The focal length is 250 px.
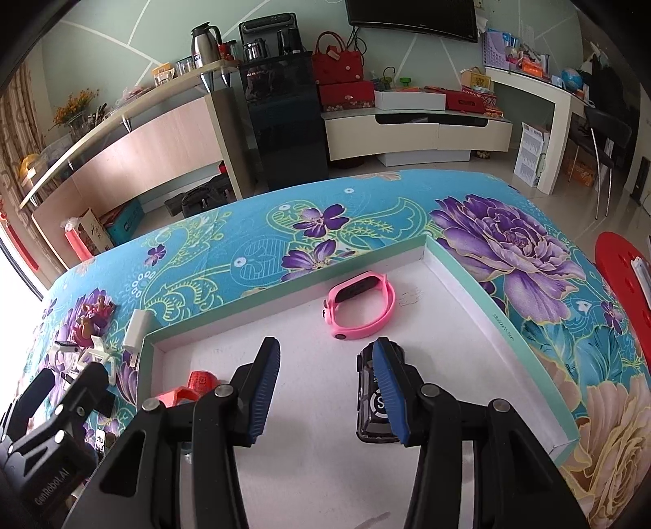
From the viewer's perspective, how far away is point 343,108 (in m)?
1.138

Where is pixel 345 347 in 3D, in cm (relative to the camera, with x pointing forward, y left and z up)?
(19.1, -1.7, -5.3)

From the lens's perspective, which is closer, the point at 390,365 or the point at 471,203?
the point at 390,365

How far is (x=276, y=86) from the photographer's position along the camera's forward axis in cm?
84.1

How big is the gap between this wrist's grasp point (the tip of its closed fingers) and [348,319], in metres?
0.081

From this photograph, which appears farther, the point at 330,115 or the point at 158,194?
the point at 158,194

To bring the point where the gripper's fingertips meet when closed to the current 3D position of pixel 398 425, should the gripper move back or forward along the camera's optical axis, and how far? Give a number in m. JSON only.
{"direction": "back", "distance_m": 0.061}

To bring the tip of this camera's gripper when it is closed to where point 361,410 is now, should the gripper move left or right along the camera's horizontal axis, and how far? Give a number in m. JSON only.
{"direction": "right", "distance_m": 0.022}

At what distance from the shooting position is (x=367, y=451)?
0.136 metres

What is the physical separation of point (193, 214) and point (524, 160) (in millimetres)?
1988

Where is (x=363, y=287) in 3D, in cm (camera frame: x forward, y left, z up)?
(21.8, -3.5, -0.7)

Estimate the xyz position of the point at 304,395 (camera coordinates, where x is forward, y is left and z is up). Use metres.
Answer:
(0.170, 0.015, -0.085)

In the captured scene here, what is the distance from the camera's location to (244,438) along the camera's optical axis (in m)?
0.060

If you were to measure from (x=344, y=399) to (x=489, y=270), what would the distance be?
0.191 metres

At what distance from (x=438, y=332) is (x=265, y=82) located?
1.157 meters

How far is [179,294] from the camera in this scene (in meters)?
0.258

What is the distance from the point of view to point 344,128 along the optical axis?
3.516 feet

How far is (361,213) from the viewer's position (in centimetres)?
30.2

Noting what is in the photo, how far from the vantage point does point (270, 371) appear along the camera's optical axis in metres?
0.095

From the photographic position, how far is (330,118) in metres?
1.035

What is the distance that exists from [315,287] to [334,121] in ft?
3.689

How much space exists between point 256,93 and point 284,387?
1163mm

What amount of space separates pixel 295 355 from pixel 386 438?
97 mm

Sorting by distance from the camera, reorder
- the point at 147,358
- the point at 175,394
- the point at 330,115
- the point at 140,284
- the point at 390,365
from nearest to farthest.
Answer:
1. the point at 390,365
2. the point at 175,394
3. the point at 147,358
4. the point at 140,284
5. the point at 330,115

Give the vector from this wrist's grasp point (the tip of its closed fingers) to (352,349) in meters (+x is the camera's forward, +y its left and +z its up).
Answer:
(0.060, -0.021, -0.018)

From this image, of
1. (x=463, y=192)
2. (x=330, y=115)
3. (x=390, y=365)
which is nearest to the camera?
(x=390, y=365)

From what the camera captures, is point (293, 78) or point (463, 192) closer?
point (463, 192)
